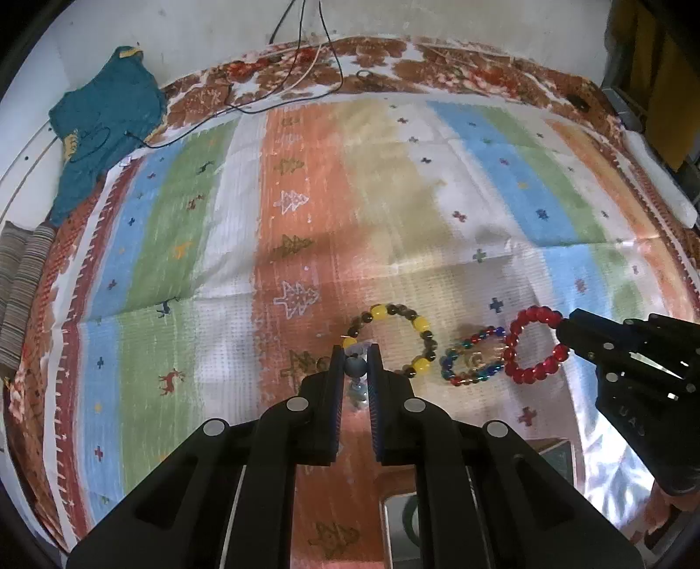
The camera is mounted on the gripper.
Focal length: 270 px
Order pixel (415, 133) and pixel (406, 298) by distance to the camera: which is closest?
pixel (406, 298)
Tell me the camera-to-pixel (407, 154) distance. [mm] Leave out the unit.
349
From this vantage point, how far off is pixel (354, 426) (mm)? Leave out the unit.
196
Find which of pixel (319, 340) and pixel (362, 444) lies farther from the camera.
pixel (319, 340)
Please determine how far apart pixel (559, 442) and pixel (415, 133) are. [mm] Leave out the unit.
441
